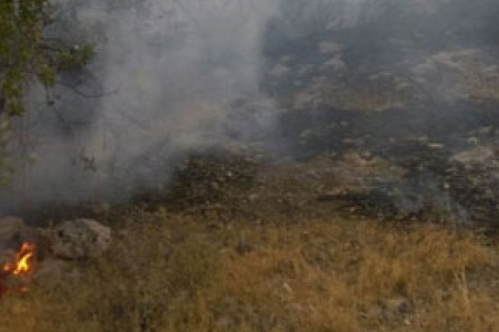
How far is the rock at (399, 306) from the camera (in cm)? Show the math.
Edges: (382, 307), (413, 305)
Real size ≈ 20.5 cm
Size in pixels = √((413 − 382)² + (307 − 305)²) = 31 px
Focal length ≈ 760 px
Depth = focal length × real size / size in pixels = 760 × 20.5 / 31 = 502.6 cm
